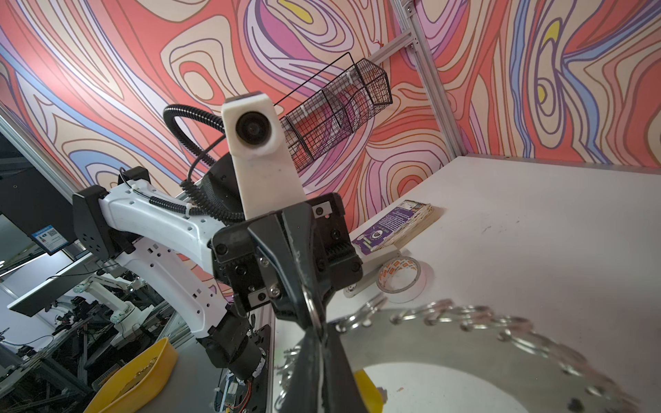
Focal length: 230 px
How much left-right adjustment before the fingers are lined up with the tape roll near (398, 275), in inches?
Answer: Roughly 6.7 inches to the right for the tape roll near (398, 275).
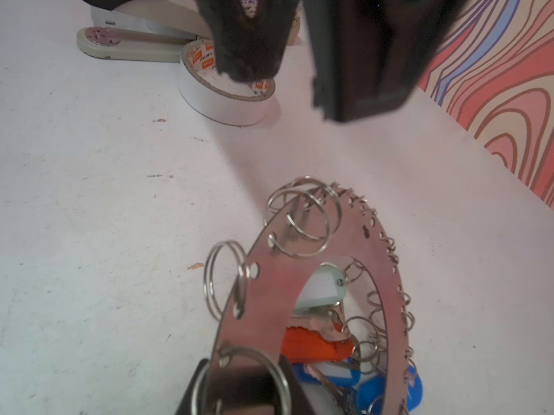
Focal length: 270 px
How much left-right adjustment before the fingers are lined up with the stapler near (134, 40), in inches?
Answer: Roughly 3.5 inches to the left for the stapler near (134, 40).
